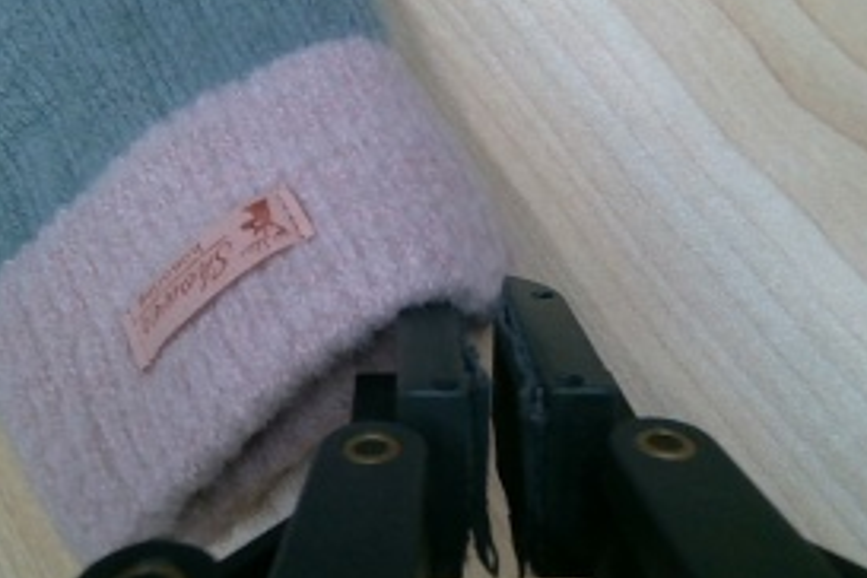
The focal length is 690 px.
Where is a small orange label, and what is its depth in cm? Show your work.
Position in the image: (268, 227)
Opposite edges: (129, 337), (298, 202)
Apparent span = √((298 − 129)² + (337 − 202)²) = 216 px
Actual span ≈ 3.1 cm
Depth = focal length × actual span / apparent span = 690 × 3.1 / 216 = 9.9 cm
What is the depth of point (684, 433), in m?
0.072
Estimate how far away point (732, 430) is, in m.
0.127
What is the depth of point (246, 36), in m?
0.132
